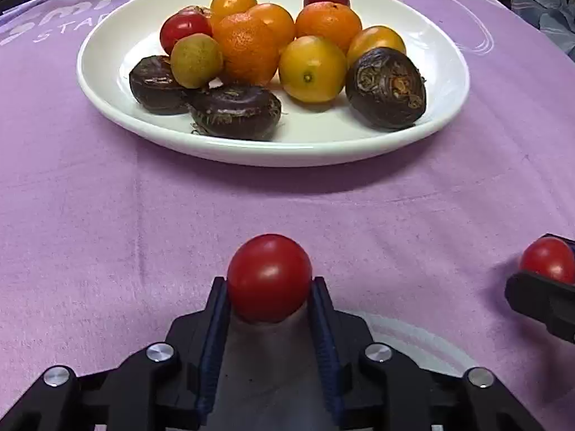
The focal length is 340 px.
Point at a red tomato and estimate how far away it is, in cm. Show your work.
Pixel: (269, 276)
Edges: (269, 233), (269, 323)
Span in pixels = 323 − 233 = 90 px
True span ≈ 3.0 cm
Distance from the camera = focal length × true span ÷ span in pixels = 340 × 3.0 ÷ 90 = 11.3 cm
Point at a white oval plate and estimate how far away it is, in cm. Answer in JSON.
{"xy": [440, 121], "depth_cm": 14.0}
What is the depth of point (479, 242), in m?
0.146
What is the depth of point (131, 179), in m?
0.159
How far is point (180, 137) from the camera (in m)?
0.127
